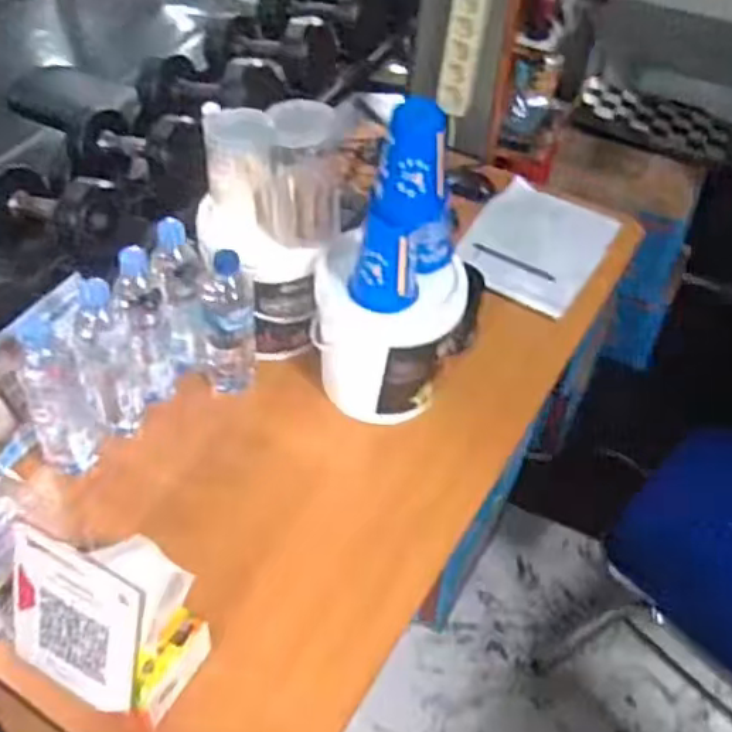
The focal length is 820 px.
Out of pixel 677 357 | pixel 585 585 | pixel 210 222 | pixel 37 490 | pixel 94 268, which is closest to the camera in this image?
pixel 37 490

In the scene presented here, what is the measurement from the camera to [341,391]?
1146 millimetres

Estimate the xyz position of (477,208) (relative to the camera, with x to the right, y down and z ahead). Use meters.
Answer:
(0.223, -0.314, 1.625)

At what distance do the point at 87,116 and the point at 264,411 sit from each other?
27.46 inches

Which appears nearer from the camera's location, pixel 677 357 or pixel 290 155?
pixel 290 155

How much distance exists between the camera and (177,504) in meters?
1.076

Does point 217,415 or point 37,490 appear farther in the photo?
point 217,415

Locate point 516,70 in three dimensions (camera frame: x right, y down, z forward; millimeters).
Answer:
(313, -617, 1689)

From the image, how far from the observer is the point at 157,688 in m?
0.828

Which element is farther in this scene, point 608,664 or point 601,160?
point 601,160

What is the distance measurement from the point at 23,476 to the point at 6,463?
0.092 ft

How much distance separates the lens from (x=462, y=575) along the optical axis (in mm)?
1888

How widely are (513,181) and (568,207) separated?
0.123 metres

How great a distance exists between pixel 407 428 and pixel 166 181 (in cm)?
63.8

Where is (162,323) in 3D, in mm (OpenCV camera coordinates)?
(-276, -58, 1101)

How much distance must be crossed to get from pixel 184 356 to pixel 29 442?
23.7 centimetres

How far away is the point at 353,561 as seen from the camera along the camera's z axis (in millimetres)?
1011

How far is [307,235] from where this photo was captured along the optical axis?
1119 millimetres

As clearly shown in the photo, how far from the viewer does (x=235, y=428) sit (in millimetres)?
1177

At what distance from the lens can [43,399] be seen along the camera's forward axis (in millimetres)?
1035

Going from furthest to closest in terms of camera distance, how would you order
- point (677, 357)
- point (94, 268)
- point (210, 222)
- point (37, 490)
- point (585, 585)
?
point (677, 357), point (585, 585), point (94, 268), point (210, 222), point (37, 490)

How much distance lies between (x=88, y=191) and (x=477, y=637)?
1253 mm

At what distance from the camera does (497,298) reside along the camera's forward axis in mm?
1401
